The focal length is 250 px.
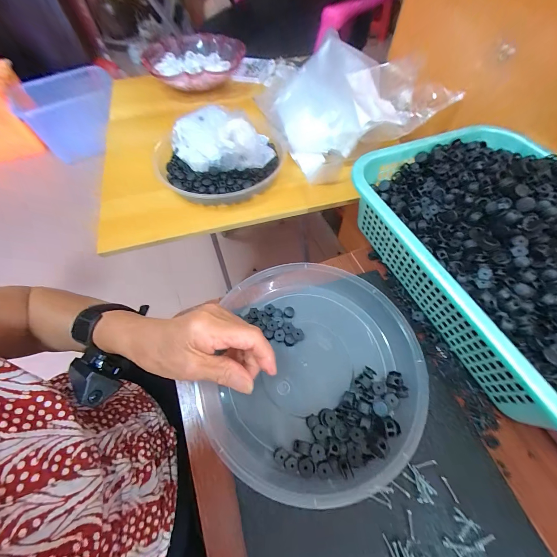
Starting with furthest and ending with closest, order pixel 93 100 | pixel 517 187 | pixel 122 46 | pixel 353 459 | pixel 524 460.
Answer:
pixel 122 46 → pixel 93 100 → pixel 517 187 → pixel 524 460 → pixel 353 459

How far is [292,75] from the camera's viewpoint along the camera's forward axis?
0.566 meters

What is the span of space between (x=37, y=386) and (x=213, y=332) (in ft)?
0.575

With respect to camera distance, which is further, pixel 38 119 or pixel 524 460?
pixel 38 119

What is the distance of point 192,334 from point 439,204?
1.200ft

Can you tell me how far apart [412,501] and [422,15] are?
3.120 feet

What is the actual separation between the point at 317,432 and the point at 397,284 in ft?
0.726

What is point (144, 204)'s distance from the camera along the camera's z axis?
1.447ft

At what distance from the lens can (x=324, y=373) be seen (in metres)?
0.294

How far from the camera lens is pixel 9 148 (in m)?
1.231

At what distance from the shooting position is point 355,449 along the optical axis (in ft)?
0.794

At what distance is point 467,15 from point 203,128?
75.2 centimetres

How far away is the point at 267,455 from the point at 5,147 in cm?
184.3

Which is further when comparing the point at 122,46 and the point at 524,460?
the point at 122,46

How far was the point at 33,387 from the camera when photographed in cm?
22.1

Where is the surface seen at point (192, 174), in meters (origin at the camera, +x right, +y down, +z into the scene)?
(-0.155, -0.188, 0.451)

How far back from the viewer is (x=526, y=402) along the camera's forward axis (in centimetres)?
22.6

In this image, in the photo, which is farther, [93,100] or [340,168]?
[93,100]

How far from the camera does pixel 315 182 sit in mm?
463

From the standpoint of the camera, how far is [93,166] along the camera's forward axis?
4.209 feet

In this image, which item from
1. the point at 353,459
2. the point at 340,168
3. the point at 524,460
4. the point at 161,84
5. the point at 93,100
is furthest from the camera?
the point at 93,100

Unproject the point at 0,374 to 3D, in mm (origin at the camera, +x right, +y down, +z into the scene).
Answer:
(-229, 79, 206)

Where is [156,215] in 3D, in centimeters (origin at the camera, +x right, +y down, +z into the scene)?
(-20.9, -10.8, 42.6)
